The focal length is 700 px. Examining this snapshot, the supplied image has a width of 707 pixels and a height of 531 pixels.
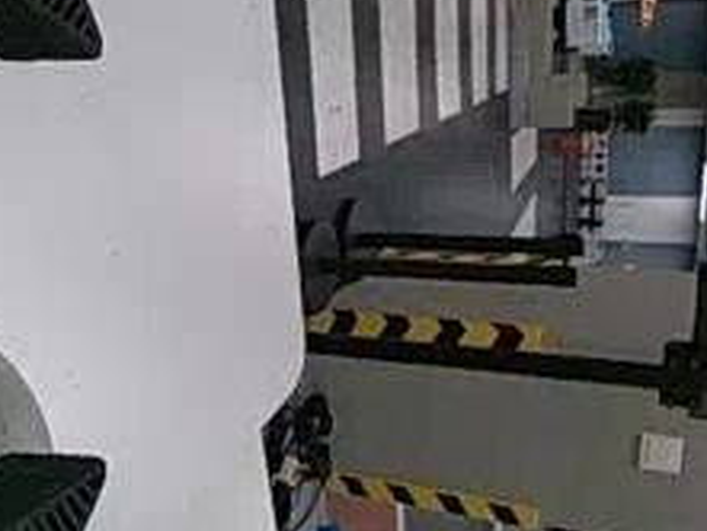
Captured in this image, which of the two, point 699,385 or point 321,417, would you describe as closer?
point 699,385

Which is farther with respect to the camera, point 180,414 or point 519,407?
point 519,407

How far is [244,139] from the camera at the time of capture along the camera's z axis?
510 millimetres

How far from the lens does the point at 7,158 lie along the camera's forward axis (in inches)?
12.50

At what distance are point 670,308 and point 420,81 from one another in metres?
1.75

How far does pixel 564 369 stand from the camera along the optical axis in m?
1.38

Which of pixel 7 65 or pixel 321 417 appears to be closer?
pixel 7 65

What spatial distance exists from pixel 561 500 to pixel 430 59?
2359 millimetres

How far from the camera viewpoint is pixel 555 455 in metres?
2.27

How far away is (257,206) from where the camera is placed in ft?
1.75

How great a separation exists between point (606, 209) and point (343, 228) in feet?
39.22

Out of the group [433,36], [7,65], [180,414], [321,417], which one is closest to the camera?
[7,65]

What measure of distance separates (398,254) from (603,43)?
23.341ft

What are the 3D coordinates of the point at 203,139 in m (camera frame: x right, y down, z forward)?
(-0.100, -0.084, 0.460)

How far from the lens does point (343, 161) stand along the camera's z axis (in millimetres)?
2673

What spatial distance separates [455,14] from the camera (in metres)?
4.19

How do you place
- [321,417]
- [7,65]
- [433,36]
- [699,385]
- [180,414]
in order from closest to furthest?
[7,65], [180,414], [699,385], [321,417], [433,36]

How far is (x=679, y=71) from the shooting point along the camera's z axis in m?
12.39

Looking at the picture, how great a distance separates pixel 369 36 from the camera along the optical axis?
2.85 meters

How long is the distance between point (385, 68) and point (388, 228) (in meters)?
0.72

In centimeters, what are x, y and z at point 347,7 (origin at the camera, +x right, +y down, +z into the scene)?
(-2.4, -97.0, 259.4)

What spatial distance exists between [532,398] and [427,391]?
0.35 meters

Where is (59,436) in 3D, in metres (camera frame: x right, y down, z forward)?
(-0.151, 0.088, 0.359)
